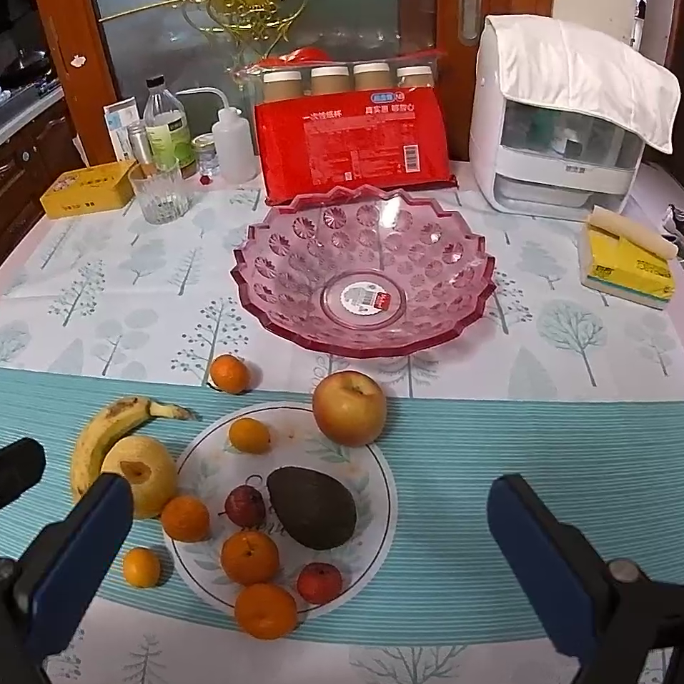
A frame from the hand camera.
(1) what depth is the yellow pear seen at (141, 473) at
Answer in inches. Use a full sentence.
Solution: Relative to the camera, the yellow pear seen at (141, 473) sits at a depth of 13.2 in.
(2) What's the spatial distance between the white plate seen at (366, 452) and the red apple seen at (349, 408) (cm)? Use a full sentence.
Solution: The vector from the white plate seen at (366, 452) to the red apple seen at (349, 408) has a length of 6.0 cm.
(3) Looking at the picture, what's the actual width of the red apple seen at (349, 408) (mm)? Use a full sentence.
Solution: Width-wise, the red apple seen at (349, 408) comes in at 62 mm.
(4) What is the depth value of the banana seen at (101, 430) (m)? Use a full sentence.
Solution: The depth of the banana seen at (101, 430) is 0.383 m.
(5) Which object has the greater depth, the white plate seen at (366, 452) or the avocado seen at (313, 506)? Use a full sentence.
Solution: Measured from the camera, the farther of the white plate seen at (366, 452) and the avocado seen at (313, 506) is the white plate.
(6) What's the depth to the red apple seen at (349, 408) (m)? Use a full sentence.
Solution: The estimated depth of the red apple seen at (349, 408) from the camera is 0.350 m.
